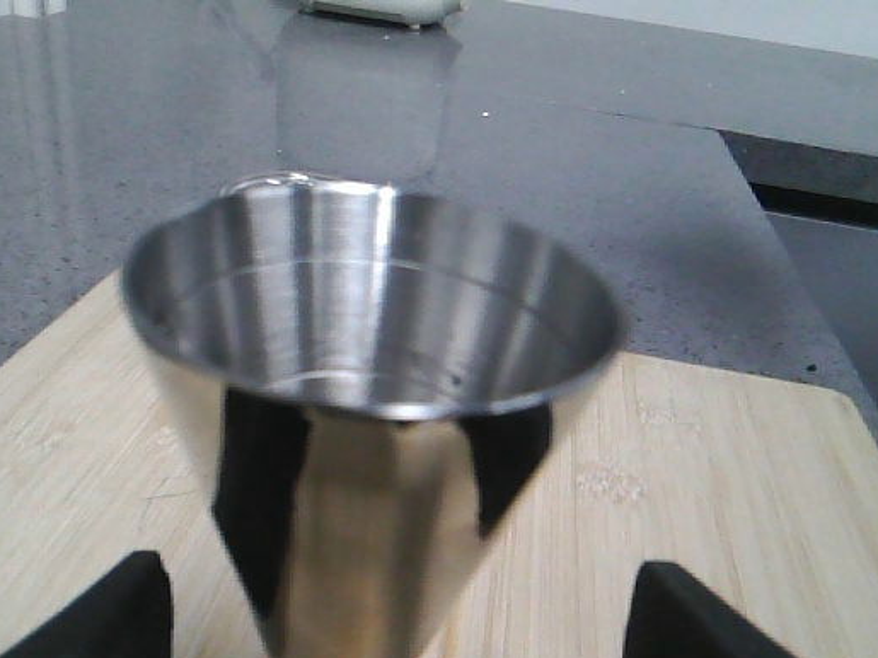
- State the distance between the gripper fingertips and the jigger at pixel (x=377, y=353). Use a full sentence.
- Distance from the claw tips to the jigger at pixel (x=377, y=353) is estimated at 1.5 inches.
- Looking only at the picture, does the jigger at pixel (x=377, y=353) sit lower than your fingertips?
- No.
